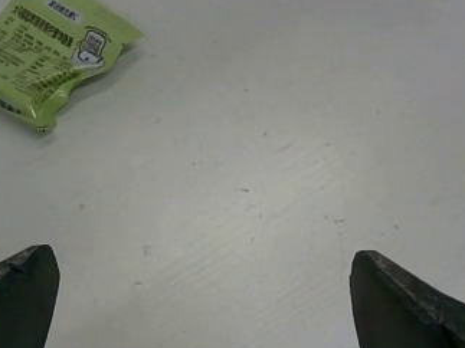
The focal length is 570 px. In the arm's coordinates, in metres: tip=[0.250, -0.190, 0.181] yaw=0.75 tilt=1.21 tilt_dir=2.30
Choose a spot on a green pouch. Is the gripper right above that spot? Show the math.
Green pouch: pixel (53, 38)
Spot straight below the gripper: (195, 326)
Offset right in the picture ~ -0.091 m
Offset up in the picture ~ 0.171 m
Picture right, in the arm's axes = (cos(yaw), sin(yaw)) = (cos(0.75), sin(0.75)) = (0.732, 0.682)
Picture up, in the arm's axes = (-sin(yaw), cos(yaw)) = (-0.682, 0.732)
Move = offset right * picture right + offset up * picture up = -0.091 * (0.732, 0.682) + 0.171 * (-0.682, 0.732) = (-0.183, 0.063) m
New position = tip + move = (0.250, -0.190) + (-0.183, 0.063) = (0.067, -0.127) m
Distance to move = sqrt((-0.183)**2 + 0.063**2) = 0.194 m
Lined up (within 0.02 m)? 0.194 >= 0.02, so no
